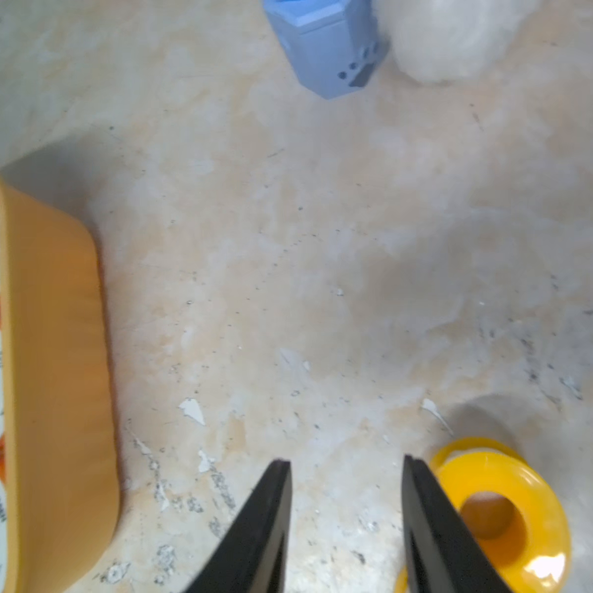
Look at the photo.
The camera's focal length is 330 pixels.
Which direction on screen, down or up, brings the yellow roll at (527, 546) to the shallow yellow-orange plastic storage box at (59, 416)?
Up
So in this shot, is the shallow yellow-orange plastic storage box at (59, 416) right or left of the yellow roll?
Left
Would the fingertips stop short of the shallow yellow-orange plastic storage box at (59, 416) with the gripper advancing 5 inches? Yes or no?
No
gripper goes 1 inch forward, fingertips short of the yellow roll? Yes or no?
No
